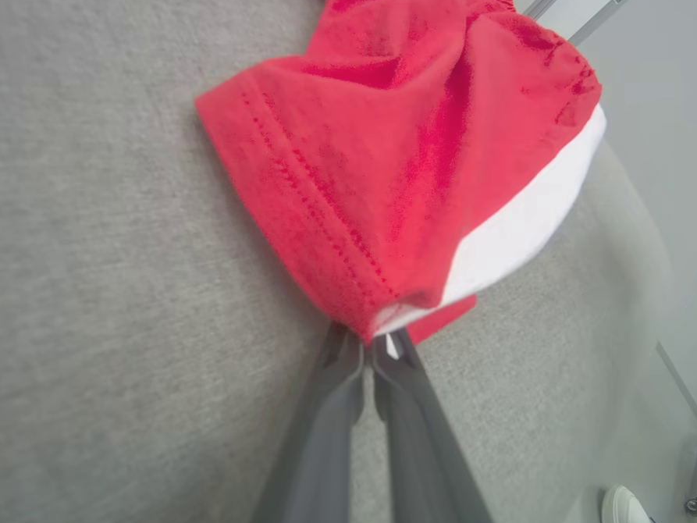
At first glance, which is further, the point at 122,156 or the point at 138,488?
the point at 122,156

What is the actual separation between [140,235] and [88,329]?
0.079 ft

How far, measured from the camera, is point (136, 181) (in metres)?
0.098

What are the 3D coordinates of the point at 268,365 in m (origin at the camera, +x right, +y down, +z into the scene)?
(-0.021, 0.028, 0.102)

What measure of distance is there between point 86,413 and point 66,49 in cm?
8.9

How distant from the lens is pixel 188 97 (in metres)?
0.117

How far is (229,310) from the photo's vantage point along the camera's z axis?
100 mm

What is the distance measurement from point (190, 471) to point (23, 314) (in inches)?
1.79

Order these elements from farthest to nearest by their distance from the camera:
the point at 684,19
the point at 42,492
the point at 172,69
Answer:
the point at 684,19, the point at 172,69, the point at 42,492

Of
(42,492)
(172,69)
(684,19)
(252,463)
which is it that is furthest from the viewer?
(684,19)

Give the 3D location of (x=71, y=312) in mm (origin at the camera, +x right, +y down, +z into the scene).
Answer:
(-56, 10, 80)

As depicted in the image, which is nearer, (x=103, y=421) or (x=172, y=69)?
(x=103, y=421)

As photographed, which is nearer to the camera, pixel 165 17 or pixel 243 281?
pixel 243 281

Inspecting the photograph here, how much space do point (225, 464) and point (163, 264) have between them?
4.9 centimetres

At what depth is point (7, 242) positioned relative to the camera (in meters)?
0.078

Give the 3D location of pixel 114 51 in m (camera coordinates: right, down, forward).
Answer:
(-0.064, -0.057, 0.110)

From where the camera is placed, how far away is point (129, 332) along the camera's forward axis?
0.280 feet

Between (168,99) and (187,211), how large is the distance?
3.6 cm

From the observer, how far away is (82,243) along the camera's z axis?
86 mm

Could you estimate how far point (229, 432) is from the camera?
0.090 metres

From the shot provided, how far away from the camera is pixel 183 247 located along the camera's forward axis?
99mm

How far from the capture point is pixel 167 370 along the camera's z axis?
8.7 centimetres

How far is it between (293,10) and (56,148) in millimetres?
120
